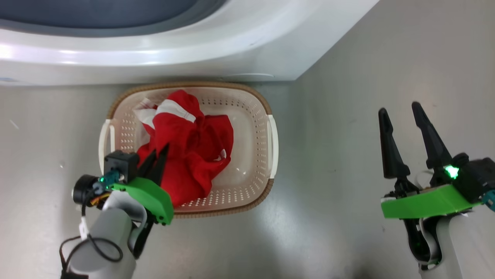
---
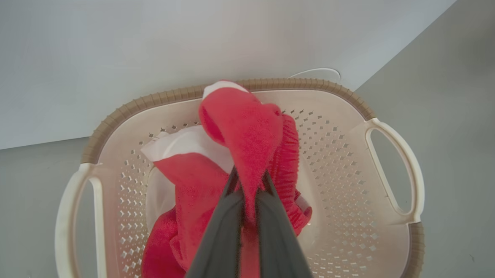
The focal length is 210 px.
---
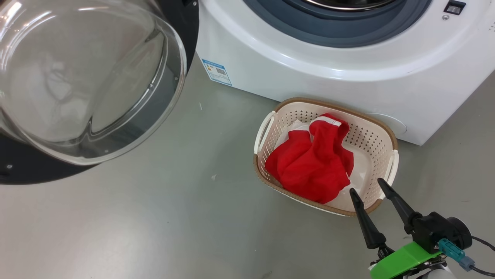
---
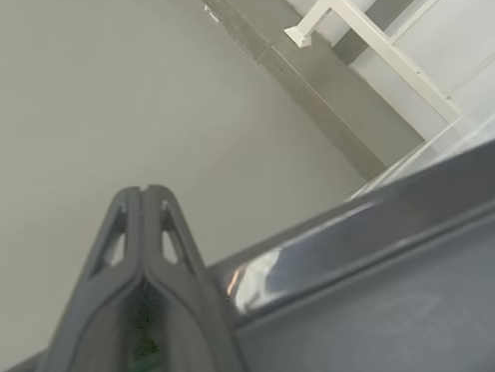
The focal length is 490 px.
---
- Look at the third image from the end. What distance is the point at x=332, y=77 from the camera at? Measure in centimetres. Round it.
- Approximately 25 centimeters.
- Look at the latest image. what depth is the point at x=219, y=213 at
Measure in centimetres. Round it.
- Roughly 98 centimeters from the viewpoint.
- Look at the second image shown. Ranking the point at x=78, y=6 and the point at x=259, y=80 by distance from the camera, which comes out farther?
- The point at x=259, y=80 is more distant.
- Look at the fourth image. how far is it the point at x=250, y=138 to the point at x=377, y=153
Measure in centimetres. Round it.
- approx 35 centimeters
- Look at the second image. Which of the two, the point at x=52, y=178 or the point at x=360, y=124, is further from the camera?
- The point at x=52, y=178 lies farther out.
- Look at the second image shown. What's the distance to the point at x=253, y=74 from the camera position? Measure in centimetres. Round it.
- Approximately 23 centimeters.
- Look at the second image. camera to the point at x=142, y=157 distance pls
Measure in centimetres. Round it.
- Around 24 centimeters.
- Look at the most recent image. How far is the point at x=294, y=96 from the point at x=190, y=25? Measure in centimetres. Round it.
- My estimate is 33 centimeters.
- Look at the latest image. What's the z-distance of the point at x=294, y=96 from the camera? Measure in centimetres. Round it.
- About 131 centimeters.
